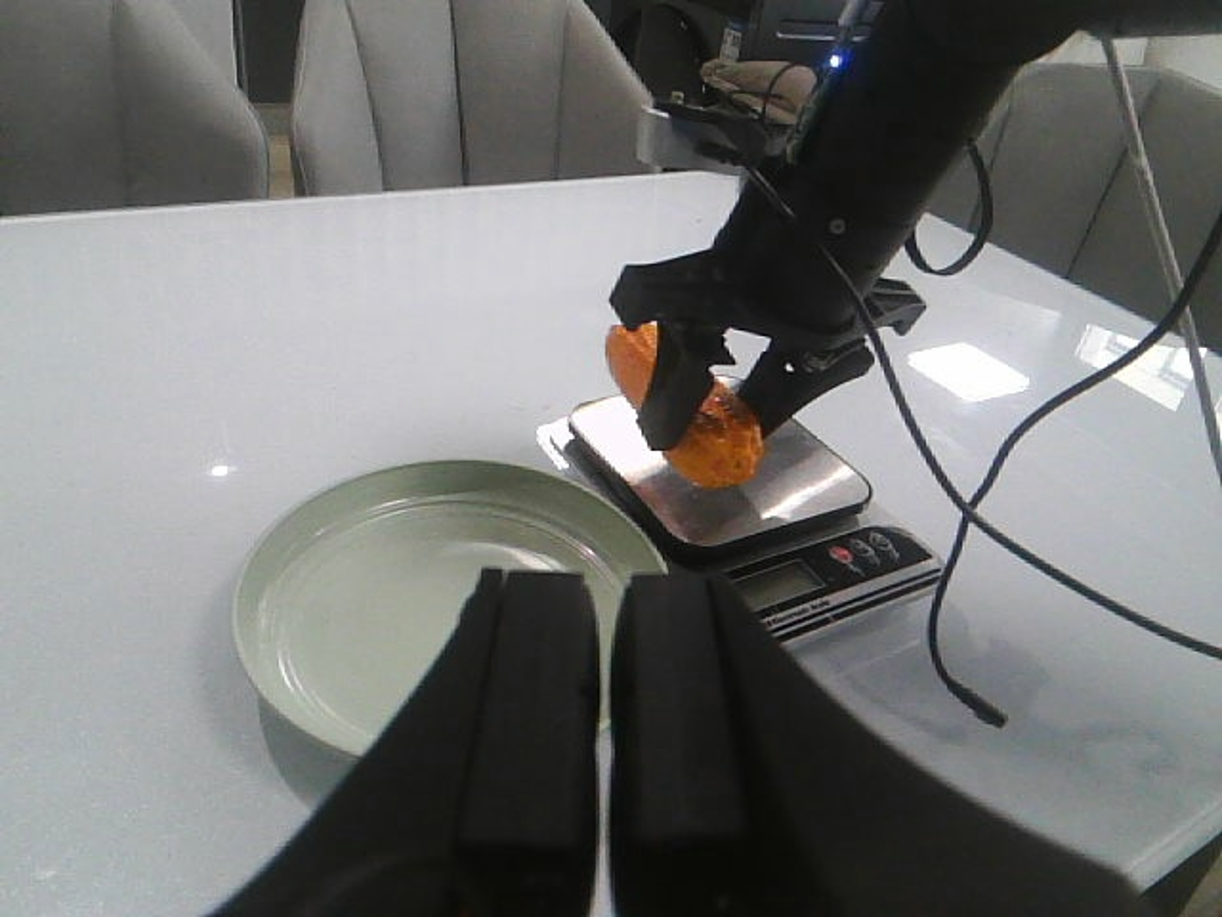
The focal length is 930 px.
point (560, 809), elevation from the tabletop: 26.5 cm.
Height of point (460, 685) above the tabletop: 26.1 cm.
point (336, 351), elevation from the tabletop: 0.0 cm.
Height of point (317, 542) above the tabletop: 1.7 cm.
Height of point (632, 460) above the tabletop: 3.8 cm.
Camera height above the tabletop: 33.0 cm.
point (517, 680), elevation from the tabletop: 26.1 cm.
